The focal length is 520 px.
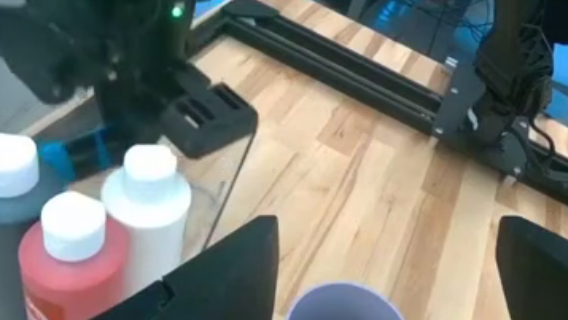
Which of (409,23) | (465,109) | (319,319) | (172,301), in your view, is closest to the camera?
(172,301)

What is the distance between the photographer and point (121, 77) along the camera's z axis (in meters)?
0.326

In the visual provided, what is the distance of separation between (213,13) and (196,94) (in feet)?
1.292

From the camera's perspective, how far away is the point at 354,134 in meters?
0.608

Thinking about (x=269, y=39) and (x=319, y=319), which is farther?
(x=269, y=39)

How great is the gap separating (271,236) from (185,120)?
8.69 inches

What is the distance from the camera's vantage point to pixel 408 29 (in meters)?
2.159

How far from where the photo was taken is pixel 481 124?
606mm

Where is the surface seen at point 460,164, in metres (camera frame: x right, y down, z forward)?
(0.218, 0.006, 0.616)

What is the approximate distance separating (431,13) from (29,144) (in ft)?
7.474

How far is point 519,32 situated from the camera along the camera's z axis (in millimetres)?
492

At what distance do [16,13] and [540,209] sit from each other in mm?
561

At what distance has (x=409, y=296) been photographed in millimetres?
467

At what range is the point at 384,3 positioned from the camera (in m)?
2.239

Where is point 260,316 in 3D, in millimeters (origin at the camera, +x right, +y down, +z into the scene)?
(-4, 27, 91)

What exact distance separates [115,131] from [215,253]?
11.85 inches

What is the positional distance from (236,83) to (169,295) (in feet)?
1.844

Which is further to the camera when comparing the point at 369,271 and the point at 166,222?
the point at 369,271

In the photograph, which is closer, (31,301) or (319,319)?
(31,301)

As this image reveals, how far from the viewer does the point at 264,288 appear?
0.094 metres

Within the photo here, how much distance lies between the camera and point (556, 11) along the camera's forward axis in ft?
5.468

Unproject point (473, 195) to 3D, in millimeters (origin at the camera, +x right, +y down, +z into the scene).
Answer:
(222, 41, 583)

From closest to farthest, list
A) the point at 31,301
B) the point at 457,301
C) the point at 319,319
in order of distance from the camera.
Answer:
1. the point at 31,301
2. the point at 319,319
3. the point at 457,301
